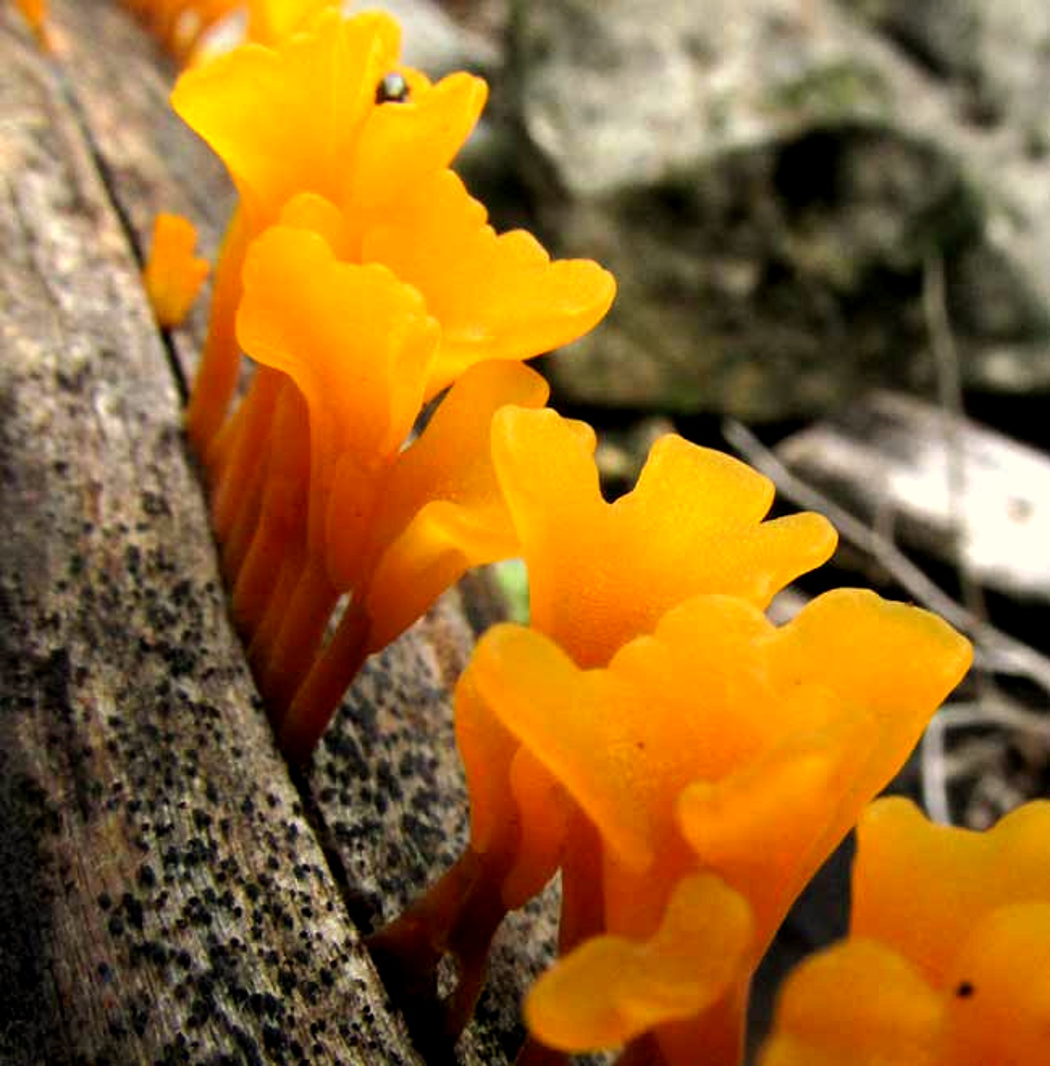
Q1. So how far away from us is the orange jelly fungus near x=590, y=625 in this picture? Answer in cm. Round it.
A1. 4 cm.

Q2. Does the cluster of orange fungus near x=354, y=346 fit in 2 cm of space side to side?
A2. Yep.

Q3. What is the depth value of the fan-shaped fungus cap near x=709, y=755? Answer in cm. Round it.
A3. 4 cm.

